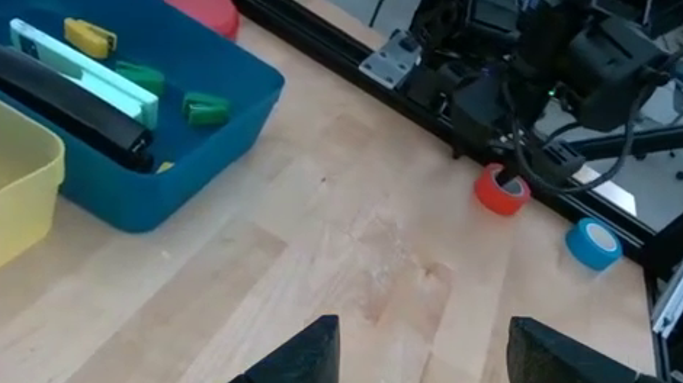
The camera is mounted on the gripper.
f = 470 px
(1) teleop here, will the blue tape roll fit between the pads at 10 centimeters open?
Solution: yes
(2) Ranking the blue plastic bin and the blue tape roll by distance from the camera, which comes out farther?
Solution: Of the blue plastic bin and the blue tape roll, the one sitting further away is the blue tape roll.
